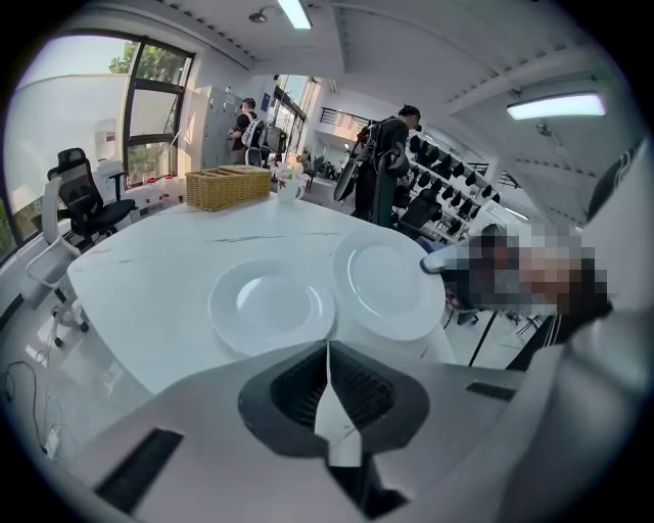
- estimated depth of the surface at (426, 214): 1.68 m
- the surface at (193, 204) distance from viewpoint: 0.34 m
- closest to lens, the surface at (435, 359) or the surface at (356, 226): the surface at (435, 359)
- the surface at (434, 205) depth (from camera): 1.60 m
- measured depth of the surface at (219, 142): 1.86 m
